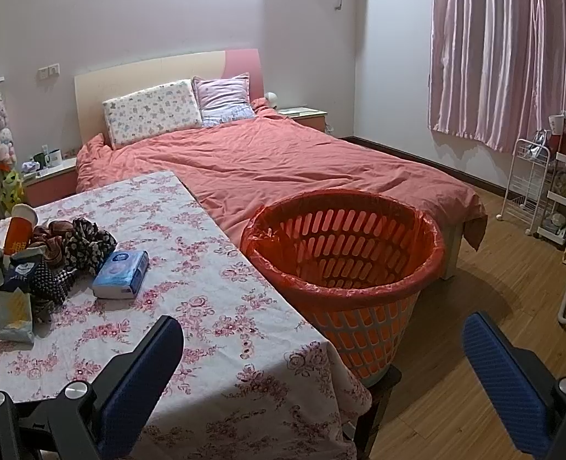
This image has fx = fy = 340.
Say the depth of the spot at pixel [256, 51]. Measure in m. 2.43 metres from the camera.
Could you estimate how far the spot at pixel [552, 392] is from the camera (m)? Close to 0.05 metres.
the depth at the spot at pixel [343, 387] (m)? About 0.30 metres.
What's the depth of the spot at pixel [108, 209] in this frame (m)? 0.54 metres from the camera.
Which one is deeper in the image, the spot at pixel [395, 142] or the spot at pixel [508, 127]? The spot at pixel [395, 142], it's more distant.
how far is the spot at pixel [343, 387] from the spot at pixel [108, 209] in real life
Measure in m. The distance is about 0.48 metres.
